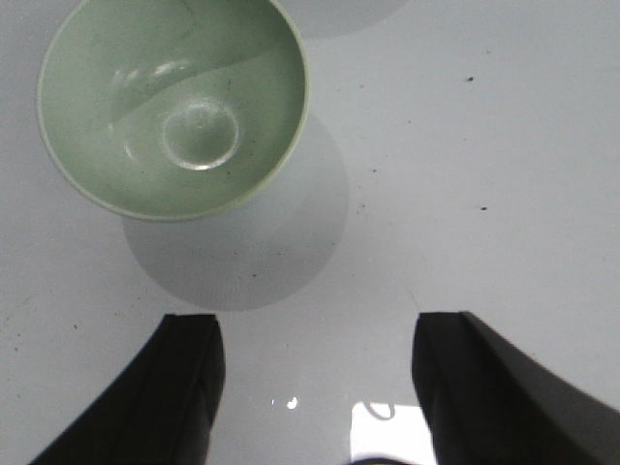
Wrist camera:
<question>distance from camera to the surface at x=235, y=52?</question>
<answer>Roughly 29.2cm from the viewpoint.</answer>
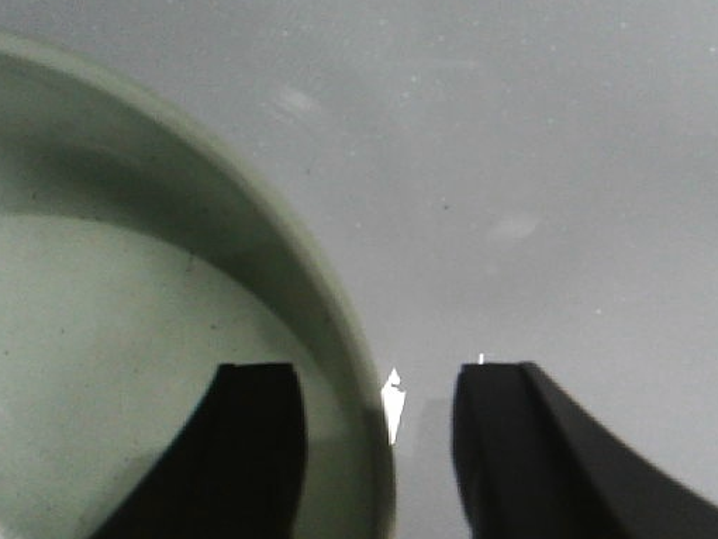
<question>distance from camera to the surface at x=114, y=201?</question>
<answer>Roughly 14.3cm from the viewpoint.</answer>
